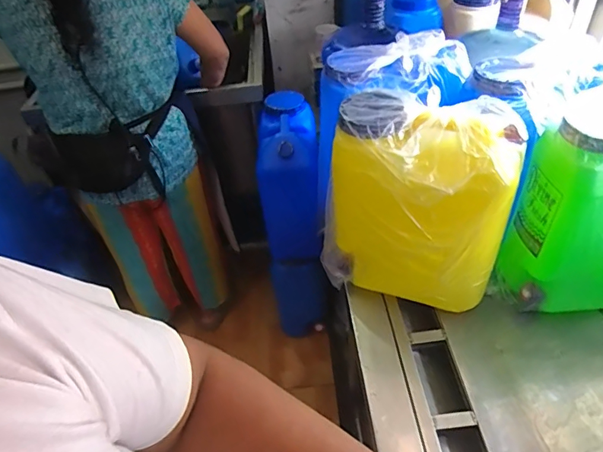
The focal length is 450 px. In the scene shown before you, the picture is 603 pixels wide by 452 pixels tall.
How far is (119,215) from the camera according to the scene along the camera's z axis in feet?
4.471

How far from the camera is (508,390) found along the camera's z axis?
86.2cm

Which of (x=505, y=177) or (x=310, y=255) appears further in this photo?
(x=310, y=255)

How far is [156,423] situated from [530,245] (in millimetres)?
795

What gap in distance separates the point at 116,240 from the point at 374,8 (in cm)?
105.4

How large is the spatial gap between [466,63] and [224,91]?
0.744 meters

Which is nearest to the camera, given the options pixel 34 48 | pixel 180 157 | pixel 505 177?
pixel 505 177

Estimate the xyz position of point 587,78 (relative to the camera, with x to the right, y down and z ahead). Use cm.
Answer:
(58.0, -30.0, 90.3)

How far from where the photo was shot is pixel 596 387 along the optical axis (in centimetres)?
85.1

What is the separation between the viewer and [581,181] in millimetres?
732

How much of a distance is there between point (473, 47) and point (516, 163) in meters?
0.540

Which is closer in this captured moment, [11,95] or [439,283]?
[439,283]

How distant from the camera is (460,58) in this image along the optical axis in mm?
1004

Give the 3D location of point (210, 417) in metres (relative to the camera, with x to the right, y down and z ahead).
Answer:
(-0.072, 0.153, 0.354)

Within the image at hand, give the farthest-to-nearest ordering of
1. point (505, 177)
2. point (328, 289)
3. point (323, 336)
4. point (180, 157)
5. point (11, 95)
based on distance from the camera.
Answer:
point (11, 95), point (323, 336), point (328, 289), point (180, 157), point (505, 177)

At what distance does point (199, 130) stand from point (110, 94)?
15.90 inches

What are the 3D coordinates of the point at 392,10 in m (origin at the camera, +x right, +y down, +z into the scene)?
(0.285, -0.678, 1.404)

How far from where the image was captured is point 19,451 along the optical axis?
0.188 m

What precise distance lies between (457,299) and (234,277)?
118.5 centimetres

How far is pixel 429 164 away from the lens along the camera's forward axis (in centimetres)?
76.7

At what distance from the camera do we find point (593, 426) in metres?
0.796

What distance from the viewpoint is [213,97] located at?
1.420 meters

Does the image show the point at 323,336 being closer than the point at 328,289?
No
